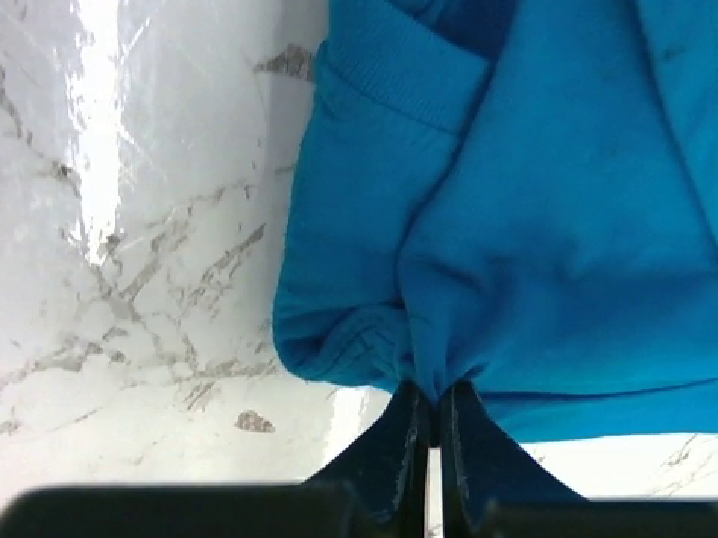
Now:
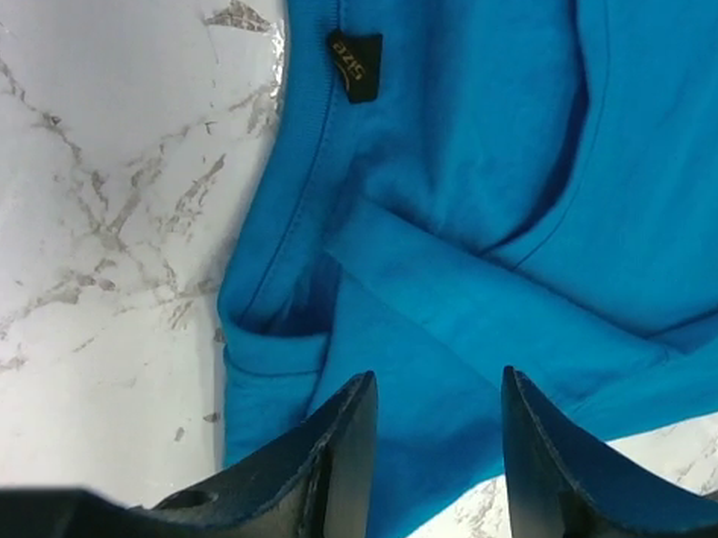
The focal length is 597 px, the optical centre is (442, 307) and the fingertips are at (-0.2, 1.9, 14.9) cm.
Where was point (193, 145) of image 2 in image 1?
[228, 210]
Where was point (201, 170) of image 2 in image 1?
[235, 240]
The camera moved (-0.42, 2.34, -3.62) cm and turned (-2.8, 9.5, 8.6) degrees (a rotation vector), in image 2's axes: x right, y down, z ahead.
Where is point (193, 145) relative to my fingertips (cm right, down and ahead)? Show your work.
Same point in image 1: (228, 210)
Lens distortion: small
Corrected for the turn = (228, 210) rotated by (2.8, -9.5, -8.6) degrees = (90, 215)
Shift in x = 90 - 193 = -103 px
Pixels from centre = 90 - 442 = -352 px
Depth = (focal length * move right - pixels from centre * move ahead) / shift = (597 * (-0.42) - (-352) * (-3.62)) / (-103) = (-250.74 - 1274.24) / (-103) = -1524.98 / (-103) = 14.8 cm
Right of the camera = (x - centre x) * depth / focal length = (193 - 442) * 14.8 / 597 = -6.2 cm
Down from the camera = (y - centre y) * depth / focal length = (145 - 307) * 14.8 / 597 = -4.0 cm
From the fingertips = (right, down, depth) - fingertips = (-6.2, -4.0, 14.8) - (-0.2, 1.9, 14.9) = (-6.0, -5.9, -0.1) cm
Between the fingers? no
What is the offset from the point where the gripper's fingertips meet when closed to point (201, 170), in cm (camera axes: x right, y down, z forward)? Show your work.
Same point in image 1: (235, 240)
Lens distortion: small
Corrected for the turn = (235, 240) rotated by (2.8, -9.5, -8.6) degrees = (104, 246)
Shift in x = 104 - 201 = -97 px
Pixels from centre = 104 - 442 = -338 px
Depth = (focal length * move right - pixels from centre * move ahead) / shift = (597 * (-0.42) - (-338) * (-3.62)) / (-97) = (-250.74 - 1223.56) / (-97) = -1474.3 / (-97) = 15.2 cm
Right of the camera = (x - centre x) * depth / focal length = (201 - 442) * 15.2 / 597 = -6.1 cm
Down from the camera = (y - centre y) * depth / focal length = (170 - 307) * 15.2 / 597 = -3.5 cm
From the fingertips = (right, down, depth) - fingertips = (-6.1, -3.5, 15.2) - (-0.2, 1.9, 14.9) = (-5.9, -5.4, 0.3) cm
Between the fingers? no
